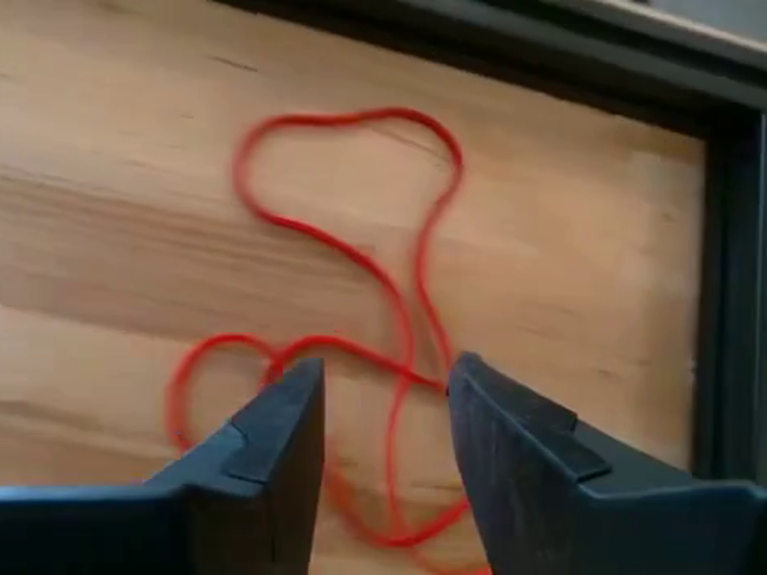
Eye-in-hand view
> The black frame rail @ (742, 288), relative to the gripper: left side or right side?
Pretty sure it's right.
> How far does the camera sit from the black frame rail @ (742, 288)?
The depth is 5.7in.
